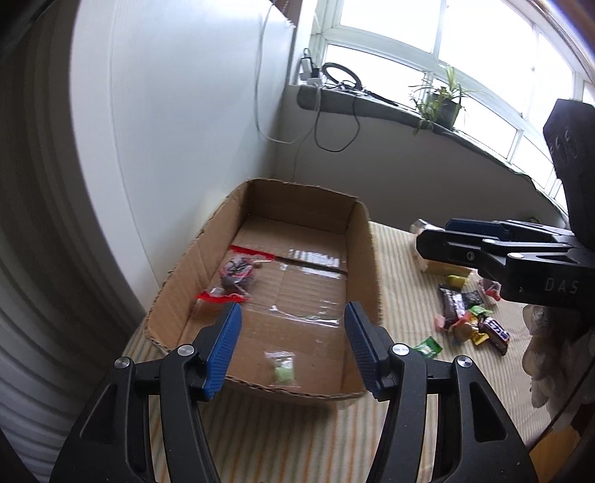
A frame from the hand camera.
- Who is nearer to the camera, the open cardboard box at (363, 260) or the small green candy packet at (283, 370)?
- the small green candy packet
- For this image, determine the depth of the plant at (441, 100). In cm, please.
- 48.6 cm
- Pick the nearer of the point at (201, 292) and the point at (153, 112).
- the point at (153, 112)
